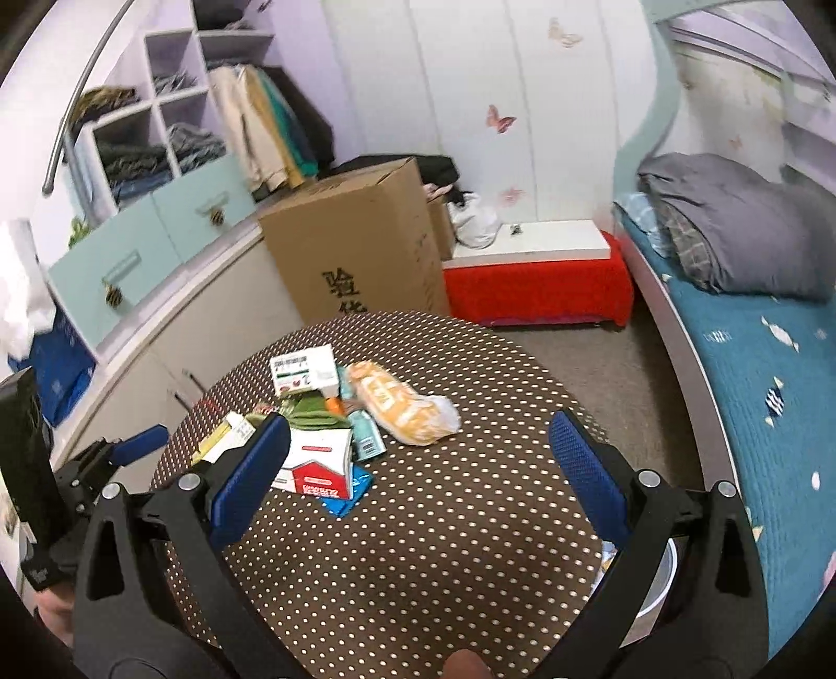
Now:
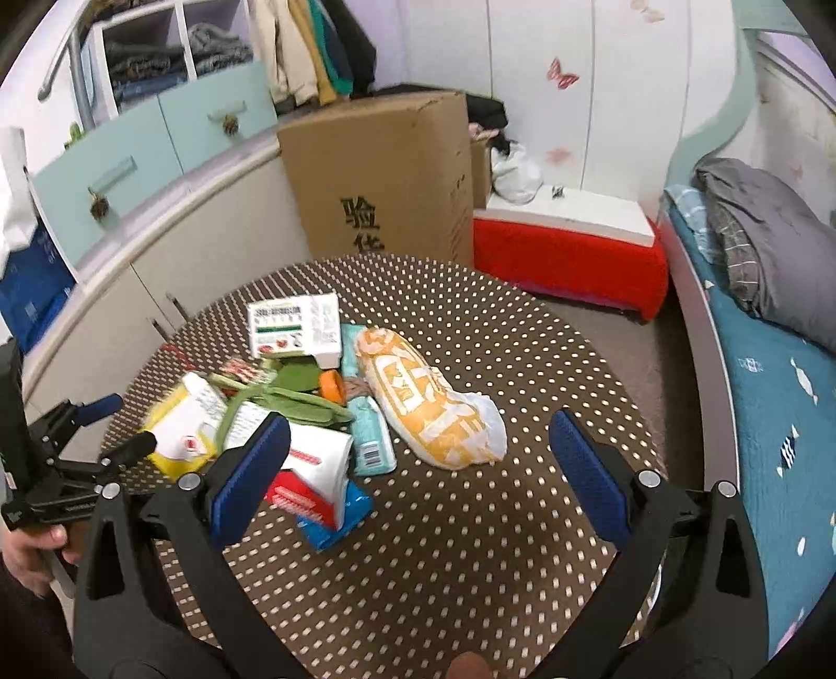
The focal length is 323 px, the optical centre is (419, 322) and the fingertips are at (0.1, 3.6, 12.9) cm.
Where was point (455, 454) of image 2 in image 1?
[421, 432]
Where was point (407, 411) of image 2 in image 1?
[385, 409]
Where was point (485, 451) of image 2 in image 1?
[441, 428]
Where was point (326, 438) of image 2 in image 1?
[334, 434]
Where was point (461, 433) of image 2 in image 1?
[423, 417]
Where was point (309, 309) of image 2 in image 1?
[312, 357]
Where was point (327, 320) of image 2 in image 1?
[326, 363]
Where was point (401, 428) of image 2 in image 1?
[384, 422]
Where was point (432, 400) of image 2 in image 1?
[401, 400]
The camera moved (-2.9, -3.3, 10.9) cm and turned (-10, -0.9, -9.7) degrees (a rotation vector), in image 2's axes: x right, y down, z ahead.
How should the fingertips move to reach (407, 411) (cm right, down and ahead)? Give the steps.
Match in image 1: (385, 409)
Lens distortion: small
With the camera's turn undone = (385, 409) rotated by (10, 0.9, 9.7) degrees = (382, 345)
Disparity in y = 345 − 411 = -66 px
Pixels from centre = 345 − 322 = 23 px
Depth = (focal length × move down − pixels from centre × move ahead) / disparity = (323 × (-3.3) − 23 × 10.9) / (-66) = (-1065.9 − 250.7) / (-66) = -1316.6 / (-66) = 19.9 cm
Right of the camera ≈ -0.8 cm
Down from the camera ≈ 5.7 cm
From the fingertips = (right, down, depth) − fingertips = (-0.8, 5.7, 19.9) − (0.1, 3.6, 12.9) = (-0.9, 2.1, 7.0) cm
Between the fingers? no
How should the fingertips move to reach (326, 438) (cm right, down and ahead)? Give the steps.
Match in image 1: (334, 434)
Lens distortion: small
With the camera's turn undone = (334, 434) rotated by (10, 0.9, 9.7) degrees = (330, 359)
Disparity in y = 359 − 438 = -79 px
Pixels from centre = 359 − 322 = 37 px
Depth = (focal length × move down − pixels from centre × move ahead) / disparity = (323 × (-3.3) − 37 × 10.9) / (-79) = (-1065.9 − 403.3) / (-79) = -1469.2 / (-79) = 18.6 cm
Right of the camera ≈ -5.8 cm
Down from the camera ≈ 7.2 cm
From the fingertips = (right, down, depth) − fingertips = (-5.8, 7.2, 18.6) − (0.1, 3.6, 12.9) = (-5.9, 3.6, 5.7) cm
Between the fingers? no
